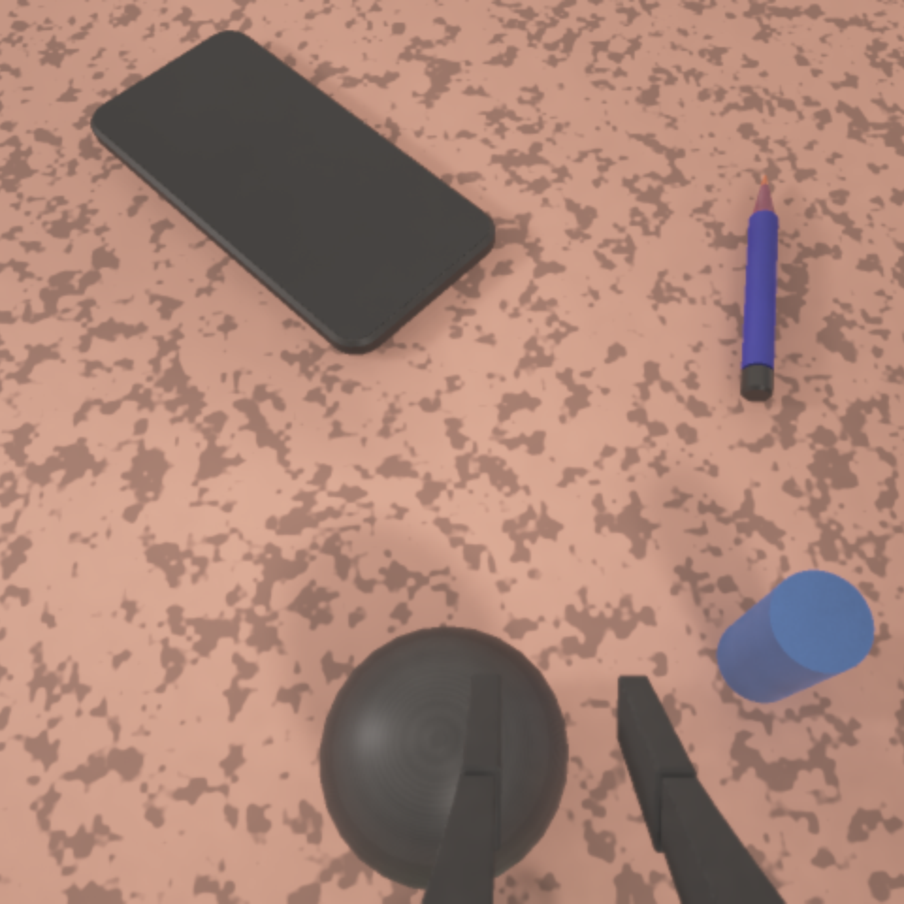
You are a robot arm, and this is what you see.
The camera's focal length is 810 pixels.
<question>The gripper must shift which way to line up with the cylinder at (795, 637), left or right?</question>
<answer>Right</answer>
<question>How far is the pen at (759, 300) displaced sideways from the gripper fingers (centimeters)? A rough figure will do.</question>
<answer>7 cm right</answer>
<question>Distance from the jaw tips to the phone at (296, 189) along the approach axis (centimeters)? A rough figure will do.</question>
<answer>16 cm</answer>
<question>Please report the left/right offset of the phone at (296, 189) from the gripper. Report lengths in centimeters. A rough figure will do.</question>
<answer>8 cm left</answer>
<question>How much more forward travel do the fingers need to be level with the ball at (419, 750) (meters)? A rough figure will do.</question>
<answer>0.03 m</answer>
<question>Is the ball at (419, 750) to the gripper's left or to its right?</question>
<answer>Left</answer>
